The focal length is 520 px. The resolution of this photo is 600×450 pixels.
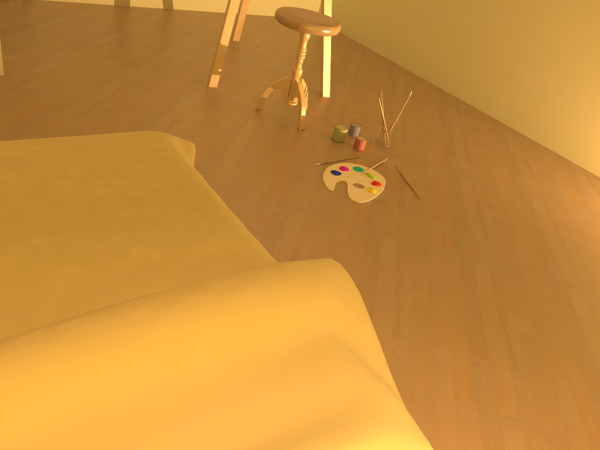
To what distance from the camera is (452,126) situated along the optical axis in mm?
3437

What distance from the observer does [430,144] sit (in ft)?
10.1

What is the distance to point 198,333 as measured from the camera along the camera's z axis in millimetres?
883

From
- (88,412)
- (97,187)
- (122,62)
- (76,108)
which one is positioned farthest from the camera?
(122,62)

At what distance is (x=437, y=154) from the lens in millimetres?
2987

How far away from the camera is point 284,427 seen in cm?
82

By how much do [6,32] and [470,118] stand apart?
3.03m

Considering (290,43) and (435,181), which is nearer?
(435,181)

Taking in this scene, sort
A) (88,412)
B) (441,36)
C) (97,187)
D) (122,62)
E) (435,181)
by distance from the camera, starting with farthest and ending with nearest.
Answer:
(441,36)
(122,62)
(435,181)
(97,187)
(88,412)

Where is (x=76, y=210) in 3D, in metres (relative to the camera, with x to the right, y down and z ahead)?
(-0.50, -0.03, 1.15)

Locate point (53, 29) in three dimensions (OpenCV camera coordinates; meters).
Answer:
(-1.57, -1.25, 3.31)

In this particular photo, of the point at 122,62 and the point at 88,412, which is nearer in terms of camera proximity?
the point at 88,412

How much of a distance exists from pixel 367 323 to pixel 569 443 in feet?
2.70

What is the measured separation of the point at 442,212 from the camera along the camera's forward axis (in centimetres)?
242

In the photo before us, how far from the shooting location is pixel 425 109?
11.8 feet

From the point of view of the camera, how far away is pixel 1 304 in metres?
0.90

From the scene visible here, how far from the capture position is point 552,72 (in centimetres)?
337

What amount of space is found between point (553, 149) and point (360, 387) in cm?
309

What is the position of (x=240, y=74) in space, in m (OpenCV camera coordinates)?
(-0.39, -0.98, 3.38)

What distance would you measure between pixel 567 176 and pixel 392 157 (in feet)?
3.82

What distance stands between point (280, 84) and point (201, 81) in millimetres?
552

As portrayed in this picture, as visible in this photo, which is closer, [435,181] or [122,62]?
[435,181]

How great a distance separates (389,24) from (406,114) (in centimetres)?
140
